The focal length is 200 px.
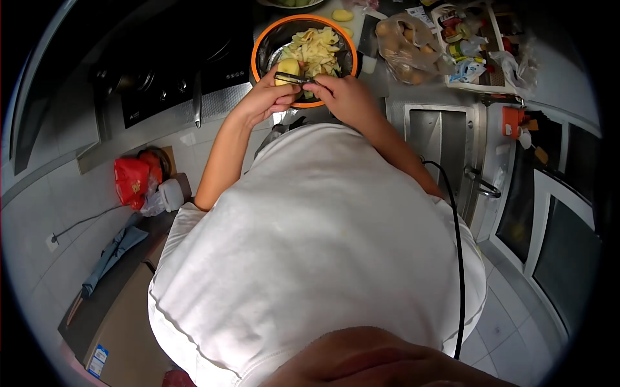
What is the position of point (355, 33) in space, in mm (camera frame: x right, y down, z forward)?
(192, -566, 540)

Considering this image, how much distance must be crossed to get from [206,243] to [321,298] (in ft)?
0.494

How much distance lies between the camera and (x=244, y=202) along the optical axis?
9.98 inches

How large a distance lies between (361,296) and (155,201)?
1.697m

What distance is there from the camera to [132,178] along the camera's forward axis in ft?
3.403

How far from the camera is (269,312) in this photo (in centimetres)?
15.9

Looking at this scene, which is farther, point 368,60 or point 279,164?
point 368,60

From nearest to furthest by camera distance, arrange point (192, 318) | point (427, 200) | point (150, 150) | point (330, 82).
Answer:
point (192, 318) → point (427, 200) → point (330, 82) → point (150, 150)

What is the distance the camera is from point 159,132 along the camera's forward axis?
1.262m

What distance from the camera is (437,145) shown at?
0.904 m

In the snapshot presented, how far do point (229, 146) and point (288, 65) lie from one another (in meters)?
0.193

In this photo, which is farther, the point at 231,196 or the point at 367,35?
the point at 367,35

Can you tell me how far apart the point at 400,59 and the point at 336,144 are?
46.5cm

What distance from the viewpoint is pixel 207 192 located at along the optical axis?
369 mm

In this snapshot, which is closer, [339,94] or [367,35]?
[339,94]

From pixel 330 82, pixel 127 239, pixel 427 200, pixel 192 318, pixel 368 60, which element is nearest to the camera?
pixel 192 318

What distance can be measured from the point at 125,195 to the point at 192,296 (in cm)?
145.2

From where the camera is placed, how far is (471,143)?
702 mm

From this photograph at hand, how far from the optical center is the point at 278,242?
217mm

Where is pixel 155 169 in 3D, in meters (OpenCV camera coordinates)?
(-1.130, -0.155, 1.223)

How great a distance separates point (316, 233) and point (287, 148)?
0.596 feet

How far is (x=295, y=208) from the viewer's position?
0.243 m

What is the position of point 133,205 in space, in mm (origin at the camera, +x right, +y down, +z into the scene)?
(-1320, 125, 1126)
